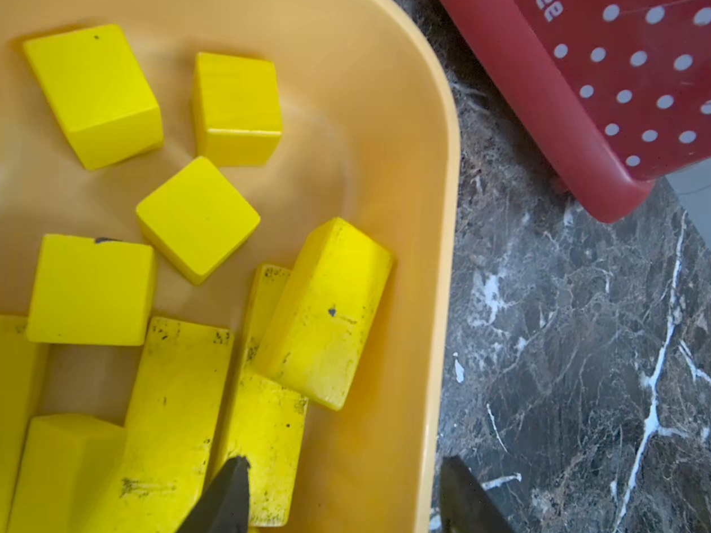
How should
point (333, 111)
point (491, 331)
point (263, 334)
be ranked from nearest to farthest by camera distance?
point (263, 334), point (333, 111), point (491, 331)

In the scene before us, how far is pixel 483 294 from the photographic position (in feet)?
0.727

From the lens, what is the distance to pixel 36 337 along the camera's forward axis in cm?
10.6

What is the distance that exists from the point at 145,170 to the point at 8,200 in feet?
0.150

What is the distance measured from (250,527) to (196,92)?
0.153 metres

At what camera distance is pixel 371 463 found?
0.133m

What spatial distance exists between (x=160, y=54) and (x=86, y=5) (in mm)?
28

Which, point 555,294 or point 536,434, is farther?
point 555,294

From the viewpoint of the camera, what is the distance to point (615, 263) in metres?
0.278

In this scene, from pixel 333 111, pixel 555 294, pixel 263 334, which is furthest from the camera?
pixel 555 294

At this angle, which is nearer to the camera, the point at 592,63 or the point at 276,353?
the point at 276,353

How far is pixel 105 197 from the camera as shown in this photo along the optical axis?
0.469 ft

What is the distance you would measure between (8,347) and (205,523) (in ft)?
0.305

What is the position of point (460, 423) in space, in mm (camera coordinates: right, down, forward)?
(55, 78, 204)

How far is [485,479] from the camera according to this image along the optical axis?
20.6 cm

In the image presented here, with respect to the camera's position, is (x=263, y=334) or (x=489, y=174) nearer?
(x=263, y=334)

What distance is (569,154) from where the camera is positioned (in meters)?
0.218

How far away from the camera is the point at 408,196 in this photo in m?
0.151

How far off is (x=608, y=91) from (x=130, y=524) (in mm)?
270

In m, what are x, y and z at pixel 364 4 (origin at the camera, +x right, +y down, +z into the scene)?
(0.003, -0.086, 0.132)

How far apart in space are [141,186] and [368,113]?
0.325 ft

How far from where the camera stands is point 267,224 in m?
0.168

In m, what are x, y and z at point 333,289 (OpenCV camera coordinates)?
(-0.008, 0.008, 0.134)
